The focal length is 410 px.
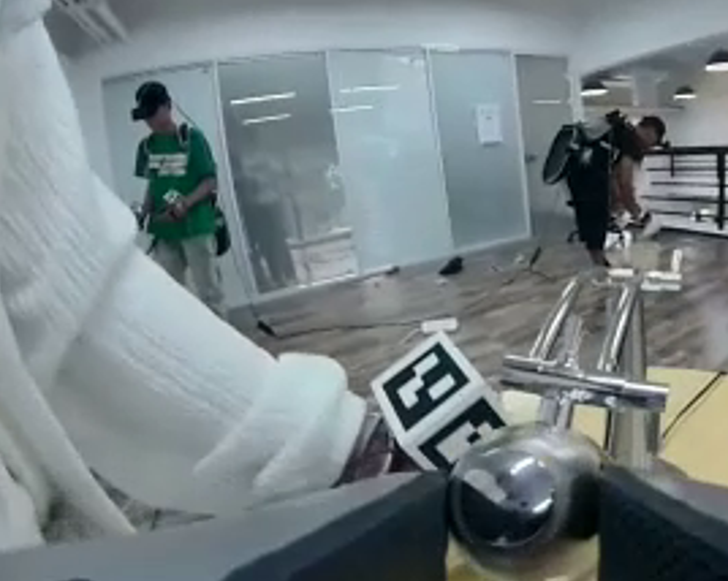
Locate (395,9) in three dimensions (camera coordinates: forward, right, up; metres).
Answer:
(3.973, 0.150, 3.002)

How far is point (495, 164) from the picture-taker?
14.812 ft

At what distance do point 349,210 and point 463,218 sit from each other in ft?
4.24

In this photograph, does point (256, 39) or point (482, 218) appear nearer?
point (256, 39)

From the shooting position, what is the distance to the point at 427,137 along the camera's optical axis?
435.2 cm

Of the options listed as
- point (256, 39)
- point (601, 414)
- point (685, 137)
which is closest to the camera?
point (601, 414)

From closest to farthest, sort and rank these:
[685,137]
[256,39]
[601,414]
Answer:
[601,414]
[256,39]
[685,137]

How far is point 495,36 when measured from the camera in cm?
415.6

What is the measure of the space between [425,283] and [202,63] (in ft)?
10.06

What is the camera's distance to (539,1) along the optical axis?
159.90 inches

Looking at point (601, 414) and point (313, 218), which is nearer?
point (601, 414)

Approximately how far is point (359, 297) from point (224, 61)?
2674mm

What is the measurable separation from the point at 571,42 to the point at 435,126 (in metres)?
2.21

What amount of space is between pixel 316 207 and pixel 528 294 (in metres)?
2.41

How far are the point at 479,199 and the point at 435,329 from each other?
2.42 m

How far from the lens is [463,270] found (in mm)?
4031

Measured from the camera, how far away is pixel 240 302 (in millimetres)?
4441

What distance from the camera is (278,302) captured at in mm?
4336

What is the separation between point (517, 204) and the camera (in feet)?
15.24

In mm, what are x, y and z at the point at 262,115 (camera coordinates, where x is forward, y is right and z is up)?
(4081, -1077, 1698)

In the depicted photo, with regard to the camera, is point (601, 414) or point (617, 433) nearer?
point (617, 433)

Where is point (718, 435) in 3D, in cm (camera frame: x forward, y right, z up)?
(33.6, 38.6, -17.9)

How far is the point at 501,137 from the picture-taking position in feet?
14.61
